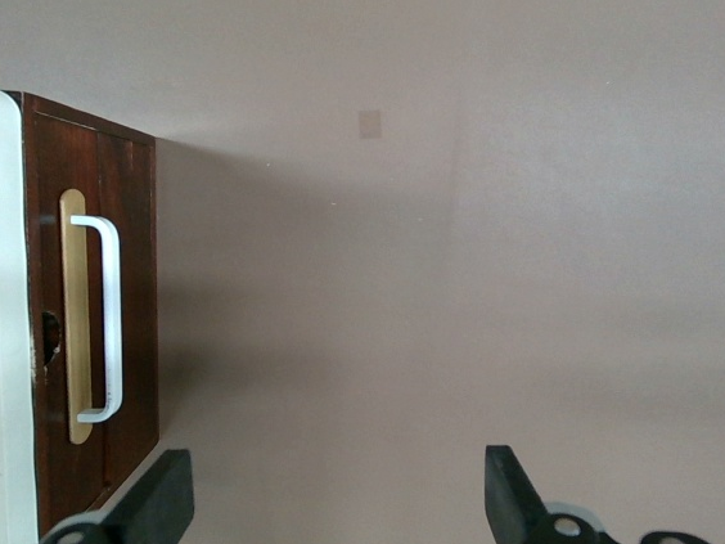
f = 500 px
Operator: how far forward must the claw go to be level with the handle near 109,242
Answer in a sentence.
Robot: Projected onto the approach axis, the distance from the fingertips to the handle near 109,242 comes to 0.243 metres.
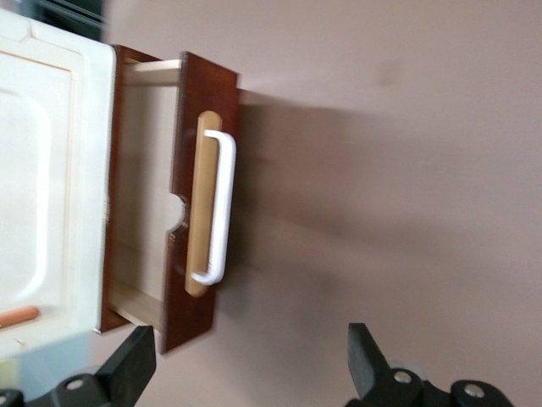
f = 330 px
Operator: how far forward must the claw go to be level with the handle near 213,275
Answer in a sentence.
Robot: Projected onto the approach axis, the distance from the fingertips to the handle near 213,275 comes to 0.184 metres.
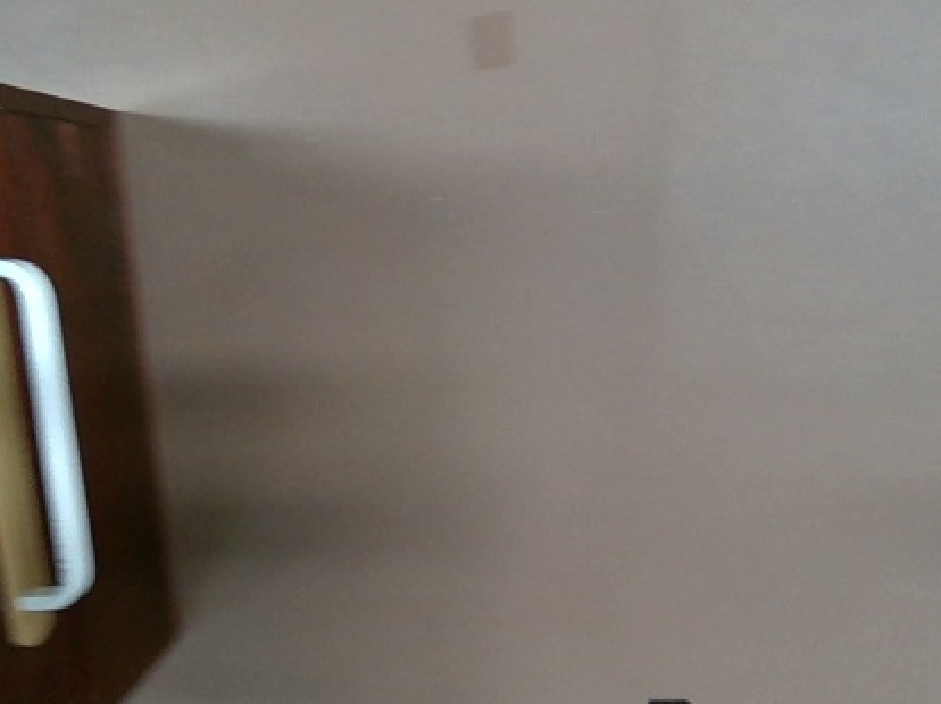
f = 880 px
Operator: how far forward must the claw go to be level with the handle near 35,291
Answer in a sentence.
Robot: Projected onto the approach axis, the distance from the fingertips to the handle near 35,291 comes to 0.249 metres.
